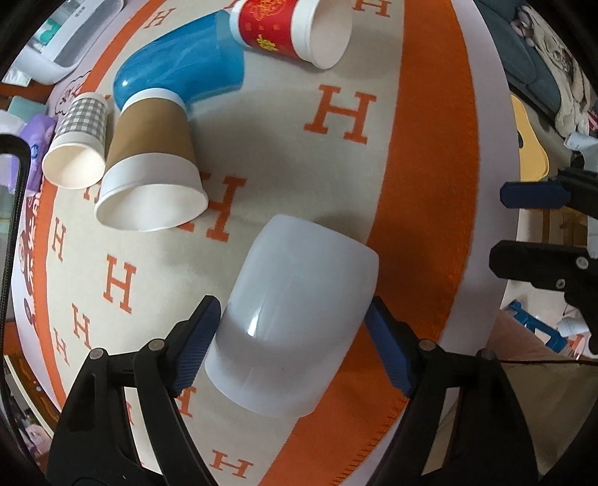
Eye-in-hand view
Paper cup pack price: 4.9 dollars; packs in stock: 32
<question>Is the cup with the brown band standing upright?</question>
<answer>No, it is lying on its side.</answer>
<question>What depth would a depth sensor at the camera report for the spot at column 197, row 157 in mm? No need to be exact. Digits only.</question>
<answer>154</answer>
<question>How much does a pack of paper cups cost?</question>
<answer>A pack of paper cups costs 4.9 dollars.</answer>
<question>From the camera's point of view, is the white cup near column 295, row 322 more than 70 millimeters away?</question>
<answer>yes</answer>
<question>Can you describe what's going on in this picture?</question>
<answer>A black gripper with dark blue pads is closed around or near a smooth white cup-shaped object on a cloth-covered surface. The cloth is cream with orange letter H's and a wide orange border. Several other cups, including a blue one, a red one and a brown-banded one, lie on their sides near the top.</answer>
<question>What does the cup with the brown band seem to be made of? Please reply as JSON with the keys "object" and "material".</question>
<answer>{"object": "cup with the brown band", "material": "paper"}</answer>
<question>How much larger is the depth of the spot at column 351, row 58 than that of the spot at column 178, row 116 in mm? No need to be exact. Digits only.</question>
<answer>25</answer>
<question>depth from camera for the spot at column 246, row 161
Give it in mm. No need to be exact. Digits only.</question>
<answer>150</answer>
